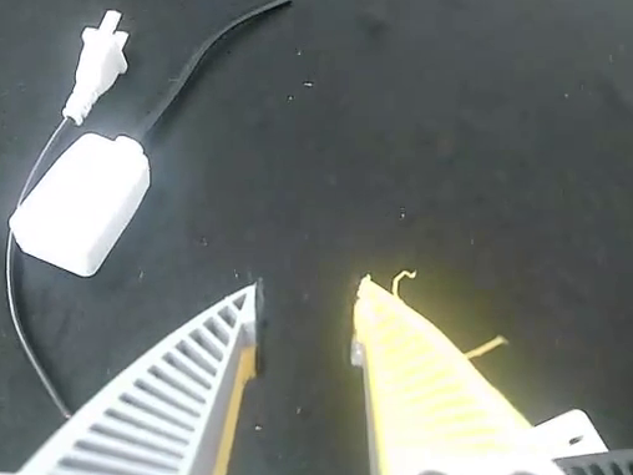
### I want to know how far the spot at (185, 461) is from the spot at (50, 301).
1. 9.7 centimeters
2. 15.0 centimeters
2

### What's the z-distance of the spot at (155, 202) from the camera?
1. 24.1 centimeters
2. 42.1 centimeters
1

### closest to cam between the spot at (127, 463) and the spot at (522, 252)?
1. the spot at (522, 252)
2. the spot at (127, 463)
2

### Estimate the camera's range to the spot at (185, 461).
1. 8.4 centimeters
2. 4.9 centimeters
1

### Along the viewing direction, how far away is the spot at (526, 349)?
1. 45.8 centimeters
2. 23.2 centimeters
2

